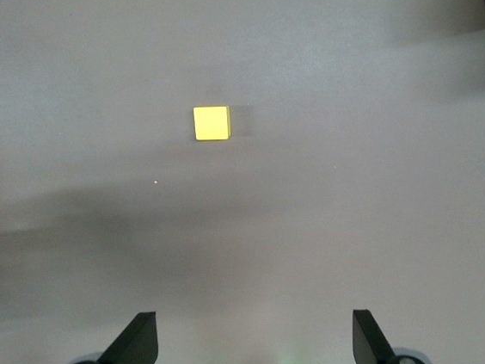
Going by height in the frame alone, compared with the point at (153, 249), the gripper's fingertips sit lower.
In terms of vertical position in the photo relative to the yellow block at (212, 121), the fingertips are further down.
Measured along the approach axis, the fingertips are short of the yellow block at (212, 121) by 0.352 m.
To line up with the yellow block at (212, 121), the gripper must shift left.
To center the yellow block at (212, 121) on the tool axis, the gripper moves 0.082 m left and 0.131 m up.
